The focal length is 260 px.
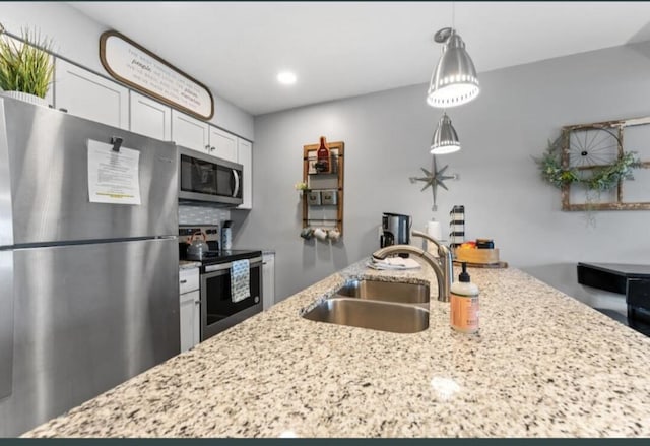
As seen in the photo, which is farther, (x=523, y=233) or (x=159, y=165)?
(x=523, y=233)

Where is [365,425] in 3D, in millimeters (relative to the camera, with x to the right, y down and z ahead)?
(54, 274, 355)

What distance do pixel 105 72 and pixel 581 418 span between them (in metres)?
2.36

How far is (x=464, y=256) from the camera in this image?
176 cm

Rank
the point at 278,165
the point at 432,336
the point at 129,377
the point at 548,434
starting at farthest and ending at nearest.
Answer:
the point at 278,165 → the point at 129,377 → the point at 432,336 → the point at 548,434

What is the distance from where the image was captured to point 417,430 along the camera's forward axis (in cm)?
35

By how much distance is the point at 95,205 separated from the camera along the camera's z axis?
1126 mm

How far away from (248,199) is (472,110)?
87.0 inches

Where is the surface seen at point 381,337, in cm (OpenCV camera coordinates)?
(14, 28, 63)

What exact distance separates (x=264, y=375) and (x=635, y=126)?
2.65 m

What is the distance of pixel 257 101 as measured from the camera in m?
2.51

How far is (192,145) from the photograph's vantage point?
2.14 m

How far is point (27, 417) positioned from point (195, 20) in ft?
4.61

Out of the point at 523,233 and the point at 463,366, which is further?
the point at 523,233

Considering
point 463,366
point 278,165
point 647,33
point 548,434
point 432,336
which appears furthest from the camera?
point 278,165

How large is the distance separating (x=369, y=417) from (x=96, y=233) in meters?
1.31

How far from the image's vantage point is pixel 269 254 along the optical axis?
265cm

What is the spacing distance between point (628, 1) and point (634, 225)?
1917 mm

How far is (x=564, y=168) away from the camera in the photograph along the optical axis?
186 cm

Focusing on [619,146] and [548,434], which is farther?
[619,146]

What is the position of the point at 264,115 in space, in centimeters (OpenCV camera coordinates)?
(-65, -115, 281)

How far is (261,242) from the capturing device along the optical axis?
2.81 metres

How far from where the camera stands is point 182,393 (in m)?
0.42
